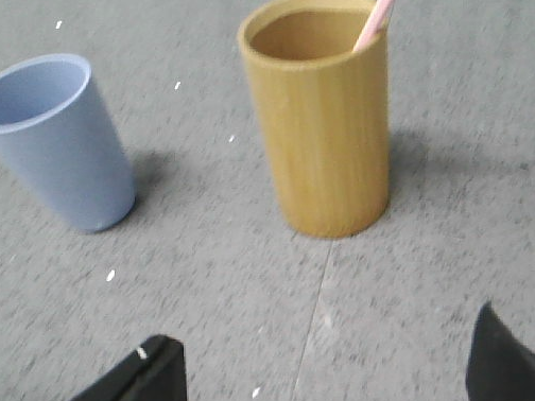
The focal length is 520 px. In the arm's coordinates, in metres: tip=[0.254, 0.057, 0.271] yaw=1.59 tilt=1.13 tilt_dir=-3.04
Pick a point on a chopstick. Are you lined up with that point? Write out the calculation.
Chopstick: at (380, 13)
Where the gripper would land, going straight down: below the picture
Error right in the picture ≈ 0.029 m
Error up in the picture ≈ 0.195 m
Picture right, in the arm's axes = (cos(yaw), sin(yaw)) = (cos(1.59), sin(1.59)) = (-0.019, 1.000)
Picture up, in the arm's axes = (-sin(yaw), cos(yaw)) = (-1.000, -0.019)
Move = error right × picture right + error up × picture up = 0.029 × (-0.019, 1.000) + 0.195 × (-1.000, -0.019) = (-0.196, 0.025) m
Target = tip + move = (0.254, 0.057) + (-0.196, 0.025) = (0.058, 0.082) m
Length of the move = √((-0.196)² + 0.025²) = 0.198 m
Lined up (within 0.02 m)? 0.198 ≥ 0.02, so no
